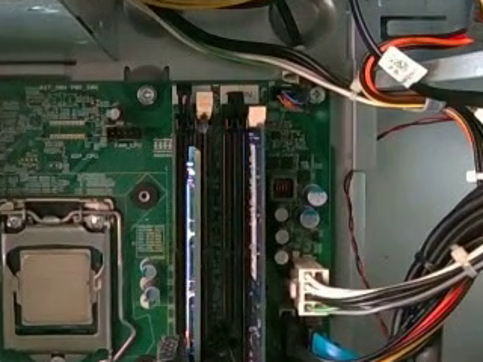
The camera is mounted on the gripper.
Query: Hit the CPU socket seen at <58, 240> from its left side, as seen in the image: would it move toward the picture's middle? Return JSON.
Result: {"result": "yes"}
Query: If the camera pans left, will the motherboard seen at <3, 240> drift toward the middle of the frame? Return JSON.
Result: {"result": "yes"}
